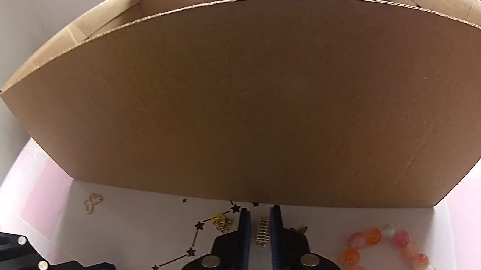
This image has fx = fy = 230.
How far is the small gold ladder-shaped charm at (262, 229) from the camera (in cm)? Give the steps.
True size ≈ 1.7 cm
Edge pixels: (261, 247), (264, 216)
Size in the image = sqrt((264 - 261)^2 + (247 - 216)^2) = 31 px
Distance from the camera = focal length * true size / size in the image = 230 * 1.7 / 31 = 12.6 cm
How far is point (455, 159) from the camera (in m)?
0.08
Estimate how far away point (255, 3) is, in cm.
4.9
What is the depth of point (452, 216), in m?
0.10
